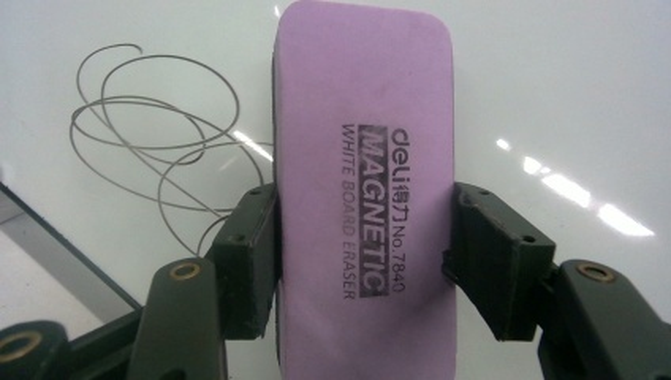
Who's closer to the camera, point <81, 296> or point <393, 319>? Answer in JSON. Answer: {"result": "point <393, 319>"}
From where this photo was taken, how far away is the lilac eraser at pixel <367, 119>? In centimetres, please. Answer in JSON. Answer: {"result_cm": 8.6}
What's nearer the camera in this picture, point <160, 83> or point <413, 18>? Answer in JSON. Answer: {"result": "point <413, 18>"}
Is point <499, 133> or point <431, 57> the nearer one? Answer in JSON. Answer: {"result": "point <431, 57>"}
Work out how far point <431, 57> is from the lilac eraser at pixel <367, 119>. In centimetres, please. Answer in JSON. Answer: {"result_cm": 2.3}
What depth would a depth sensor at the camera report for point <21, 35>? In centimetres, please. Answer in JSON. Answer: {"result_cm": 15.8}
